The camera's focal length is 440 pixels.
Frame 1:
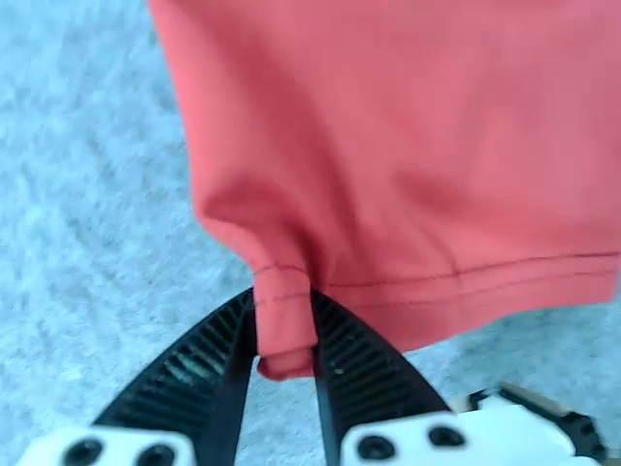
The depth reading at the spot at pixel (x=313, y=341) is 11.2 centimetres.
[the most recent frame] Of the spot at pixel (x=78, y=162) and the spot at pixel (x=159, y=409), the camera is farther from the spot at pixel (x=78, y=162).
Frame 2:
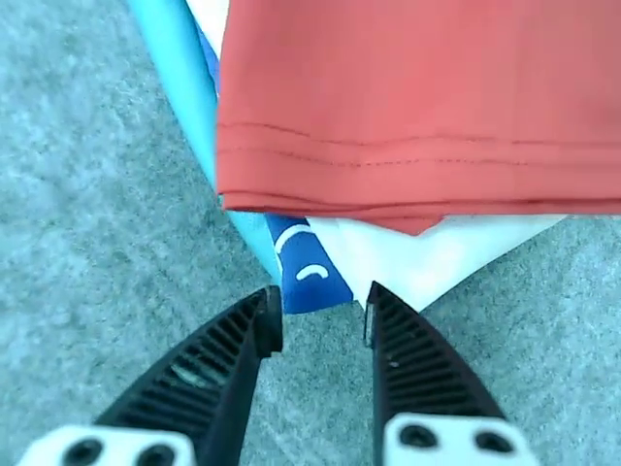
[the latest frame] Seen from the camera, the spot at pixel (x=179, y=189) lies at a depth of 17.8 centimetres.
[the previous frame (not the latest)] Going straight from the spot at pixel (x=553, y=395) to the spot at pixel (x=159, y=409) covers 26.2 centimetres.
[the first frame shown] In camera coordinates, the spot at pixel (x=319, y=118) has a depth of 16.5 centimetres.
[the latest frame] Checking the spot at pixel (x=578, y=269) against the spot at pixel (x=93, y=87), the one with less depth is the spot at pixel (x=93, y=87).
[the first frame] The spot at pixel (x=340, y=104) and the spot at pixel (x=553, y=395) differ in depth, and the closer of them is the spot at pixel (x=340, y=104).
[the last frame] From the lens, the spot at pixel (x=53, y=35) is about 18.1 centimetres away.
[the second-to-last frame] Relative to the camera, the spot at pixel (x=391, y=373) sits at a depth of 9.4 centimetres.
